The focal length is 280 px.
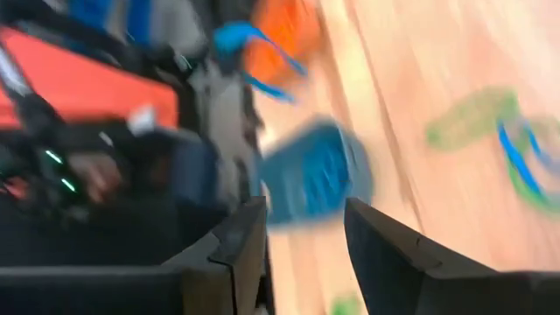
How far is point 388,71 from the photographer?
33.2 cm

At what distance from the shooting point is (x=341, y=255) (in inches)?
13.24

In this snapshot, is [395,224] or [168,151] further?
[168,151]

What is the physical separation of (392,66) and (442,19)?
6.5 cm

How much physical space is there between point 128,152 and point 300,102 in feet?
4.068

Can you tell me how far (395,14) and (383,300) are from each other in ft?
1.168

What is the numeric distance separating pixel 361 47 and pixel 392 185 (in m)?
0.184

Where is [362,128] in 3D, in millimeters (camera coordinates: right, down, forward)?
(100, -38, 345)

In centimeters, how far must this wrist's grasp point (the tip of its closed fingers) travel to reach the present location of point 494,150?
22.0

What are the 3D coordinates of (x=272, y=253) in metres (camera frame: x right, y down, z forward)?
(-0.012, 0.141, 0.425)

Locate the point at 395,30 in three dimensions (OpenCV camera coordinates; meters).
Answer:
(0.137, -0.153, 0.334)

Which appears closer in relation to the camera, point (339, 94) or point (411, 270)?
point (411, 270)

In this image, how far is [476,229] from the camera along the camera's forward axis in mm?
241

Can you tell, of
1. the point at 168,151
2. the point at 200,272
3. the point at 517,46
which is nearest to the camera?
the point at 200,272

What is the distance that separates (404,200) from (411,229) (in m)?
0.234

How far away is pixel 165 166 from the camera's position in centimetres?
156.1

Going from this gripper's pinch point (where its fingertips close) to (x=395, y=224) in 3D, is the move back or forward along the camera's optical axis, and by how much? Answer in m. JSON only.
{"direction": "back", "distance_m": 0.028}

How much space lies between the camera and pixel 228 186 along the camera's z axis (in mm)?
1835

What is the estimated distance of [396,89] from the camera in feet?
1.051

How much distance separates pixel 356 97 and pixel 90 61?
91.97 inches

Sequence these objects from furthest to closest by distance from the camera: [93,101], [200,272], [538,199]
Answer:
[93,101] → [538,199] → [200,272]

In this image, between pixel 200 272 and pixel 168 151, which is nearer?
pixel 200 272

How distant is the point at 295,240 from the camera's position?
396mm

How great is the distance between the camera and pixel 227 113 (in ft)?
7.567

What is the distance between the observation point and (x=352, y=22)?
15.23 inches

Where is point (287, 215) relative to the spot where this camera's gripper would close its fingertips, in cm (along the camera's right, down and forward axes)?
(-0.1, 6.1, 29.0)

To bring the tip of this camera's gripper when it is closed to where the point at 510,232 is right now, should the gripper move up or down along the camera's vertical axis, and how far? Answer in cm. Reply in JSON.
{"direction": "down", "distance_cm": 4.0}
